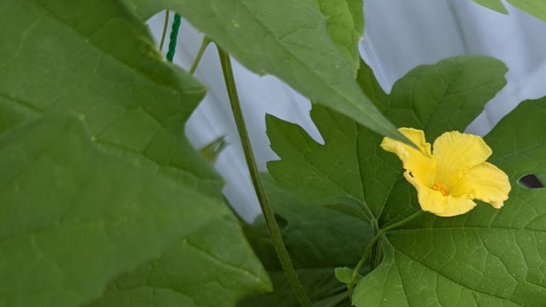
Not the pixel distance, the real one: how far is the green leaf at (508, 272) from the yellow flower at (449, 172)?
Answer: 3.1 cm
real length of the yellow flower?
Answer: 3.5 cm
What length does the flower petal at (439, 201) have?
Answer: 1.7 cm
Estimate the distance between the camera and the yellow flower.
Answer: 28.4 cm
